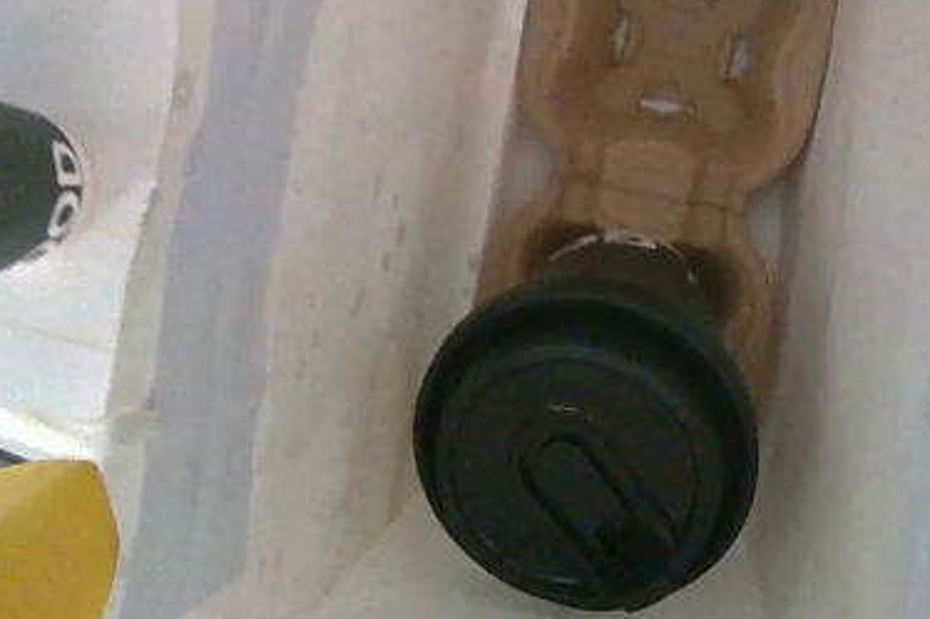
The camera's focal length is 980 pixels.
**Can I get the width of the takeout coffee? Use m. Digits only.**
0.085

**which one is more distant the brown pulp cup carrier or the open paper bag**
brown pulp cup carrier

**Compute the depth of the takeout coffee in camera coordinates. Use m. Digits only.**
0.235

